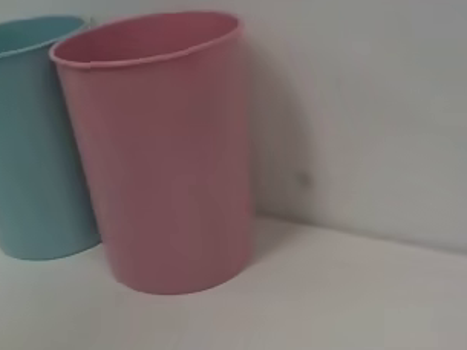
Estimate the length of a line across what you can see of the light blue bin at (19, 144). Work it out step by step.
Actual size ≈ 26.0 cm
Edge pixels: (7, 24), (19, 259)
Size in the image = √((19 − 7)² + (259 − 24)²) = 235 px
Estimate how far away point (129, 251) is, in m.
0.55
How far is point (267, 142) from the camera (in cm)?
61.5
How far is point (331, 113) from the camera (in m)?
0.56
